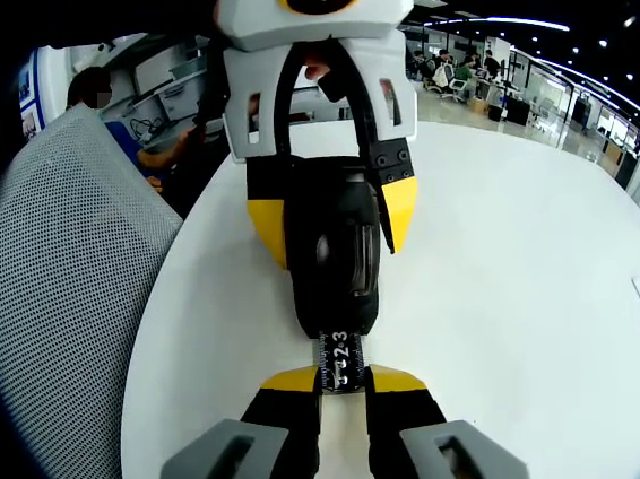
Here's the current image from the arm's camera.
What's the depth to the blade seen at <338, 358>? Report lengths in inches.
~4.4 inches

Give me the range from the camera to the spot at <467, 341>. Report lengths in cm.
~12.2 centimetres

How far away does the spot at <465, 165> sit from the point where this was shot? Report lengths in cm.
~28.4 centimetres

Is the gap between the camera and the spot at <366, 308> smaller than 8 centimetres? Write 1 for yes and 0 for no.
0

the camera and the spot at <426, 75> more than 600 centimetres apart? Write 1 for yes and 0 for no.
0

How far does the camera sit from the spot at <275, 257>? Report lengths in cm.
~14.1 centimetres

